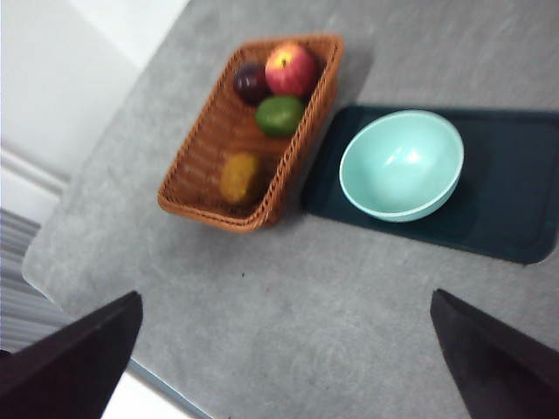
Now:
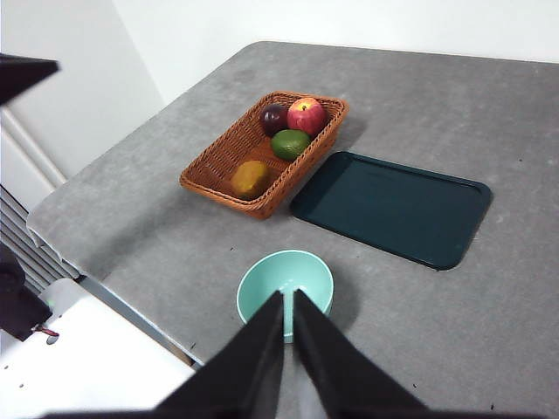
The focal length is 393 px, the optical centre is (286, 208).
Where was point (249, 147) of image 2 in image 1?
[231, 128]
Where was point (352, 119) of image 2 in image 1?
[352, 52]
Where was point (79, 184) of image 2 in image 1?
[63, 217]
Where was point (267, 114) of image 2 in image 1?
[241, 81]
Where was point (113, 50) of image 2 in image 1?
[63, 30]
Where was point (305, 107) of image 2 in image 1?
[285, 62]
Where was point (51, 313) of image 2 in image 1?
hidden
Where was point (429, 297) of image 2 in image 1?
[519, 309]
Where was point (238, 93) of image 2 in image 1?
[204, 52]
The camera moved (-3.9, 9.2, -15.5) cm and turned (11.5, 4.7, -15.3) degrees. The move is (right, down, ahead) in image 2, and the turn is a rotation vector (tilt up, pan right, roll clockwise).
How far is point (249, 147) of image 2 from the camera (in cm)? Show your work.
Same point in image 1: (231, 128)
Lens distortion: small
Corrected for the turn = (231, 128) rotated by (-11.5, -4.7, 15.3) degrees = (212, 191)
Disparity in y = 191 - 147 = 44 px
Pixels from centre = 191 - 208 = -17 px
Depth = (focal length * move down - pixels from centre * move ahead) / disparity = (393 * 9.2 - (-17) * (-15.5)) / 44 = (3615.6 - 263.5) / 44 = 3352.1 / 44 = 76.2 cm
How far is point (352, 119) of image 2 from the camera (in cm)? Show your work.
Same point in image 1: (352, 52)
Lens distortion: small
Corrected for the turn = (352, 52) rotated by (-11.5, -4.7, 15.3) degrees = (343, 155)
Disparity in y = 155 - 119 = 36 px
Pixels from centre = 155 - 208 = -53 px
Depth = (focal length * move down - pixels from centre * move ahead) / disparity = (393 * 9.2 - (-53) * (-15.5)) / 36 = (3615.6 - 821.5) / 36 = 2794.1 / 36 = 77.6 cm
